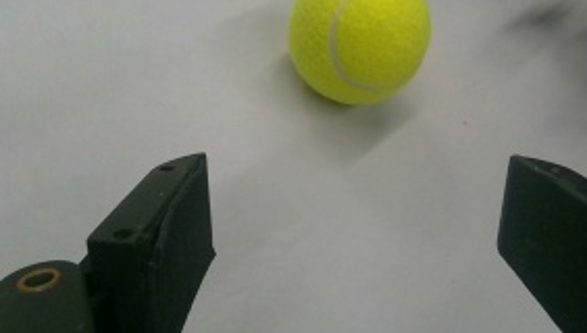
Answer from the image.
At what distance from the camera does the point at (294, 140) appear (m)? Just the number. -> 0.216
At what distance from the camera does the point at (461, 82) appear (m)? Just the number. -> 0.273
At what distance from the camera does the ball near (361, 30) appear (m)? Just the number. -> 0.185
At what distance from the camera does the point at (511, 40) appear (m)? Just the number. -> 0.312
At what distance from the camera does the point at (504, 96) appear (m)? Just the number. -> 0.278
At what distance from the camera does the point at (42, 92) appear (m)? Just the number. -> 0.193
